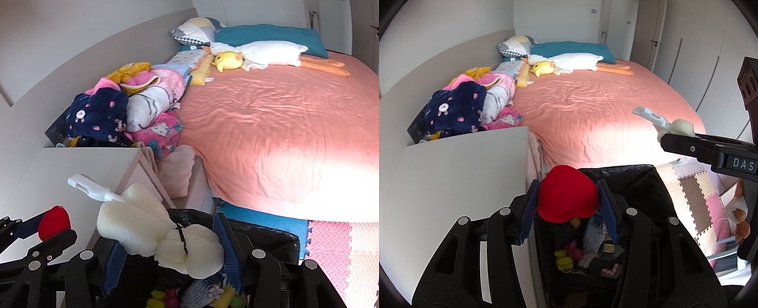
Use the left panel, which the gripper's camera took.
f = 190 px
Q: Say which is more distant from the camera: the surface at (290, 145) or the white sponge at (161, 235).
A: The surface at (290, 145).
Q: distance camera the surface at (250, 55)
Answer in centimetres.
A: 116 centimetres.
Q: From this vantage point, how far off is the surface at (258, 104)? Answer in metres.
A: 0.86 metres.
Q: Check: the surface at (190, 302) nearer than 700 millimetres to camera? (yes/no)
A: Yes.
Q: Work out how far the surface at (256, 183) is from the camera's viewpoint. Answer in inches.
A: 29 inches.
